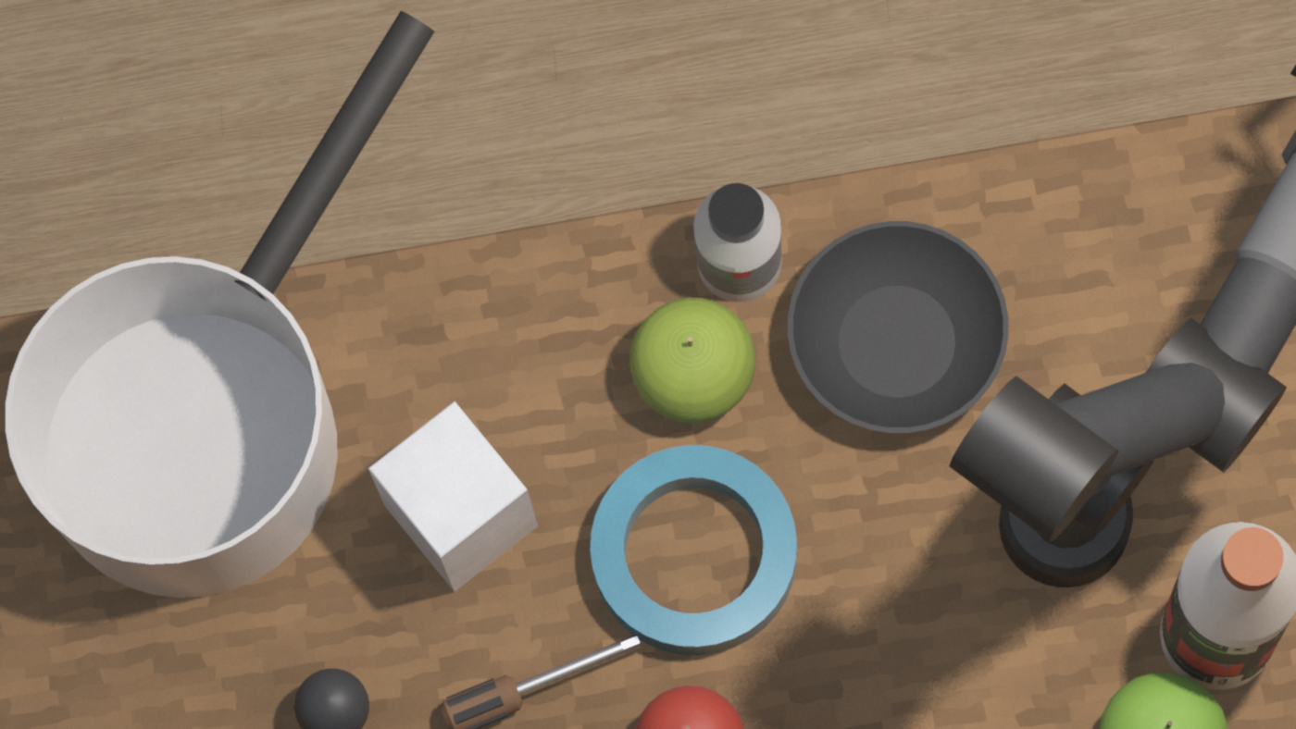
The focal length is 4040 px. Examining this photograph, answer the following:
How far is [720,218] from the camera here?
2.171 metres

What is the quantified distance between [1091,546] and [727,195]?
273 mm

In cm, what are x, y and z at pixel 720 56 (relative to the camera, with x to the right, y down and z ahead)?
(5.5, -23.1, 303.5)

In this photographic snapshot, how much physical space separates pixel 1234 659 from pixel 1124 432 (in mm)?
232

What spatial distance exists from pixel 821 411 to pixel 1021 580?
14.5 centimetres

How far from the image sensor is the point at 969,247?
7.302 ft

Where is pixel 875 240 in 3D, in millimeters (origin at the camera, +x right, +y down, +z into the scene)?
(126, -68, 2238)

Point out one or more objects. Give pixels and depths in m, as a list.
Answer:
- ball [331, 701]: 2.166 m
- bowl [898, 327]: 2.247 m

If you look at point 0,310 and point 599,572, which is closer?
point 599,572

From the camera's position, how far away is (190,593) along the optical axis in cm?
221.6

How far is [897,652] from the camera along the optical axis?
220.1cm

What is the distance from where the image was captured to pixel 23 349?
2.169 m

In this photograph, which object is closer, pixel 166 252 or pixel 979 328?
pixel 979 328

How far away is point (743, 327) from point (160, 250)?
0.906m

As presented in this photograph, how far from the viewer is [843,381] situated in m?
2.235

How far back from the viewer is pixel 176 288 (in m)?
2.221

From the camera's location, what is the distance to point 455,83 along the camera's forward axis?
3037mm
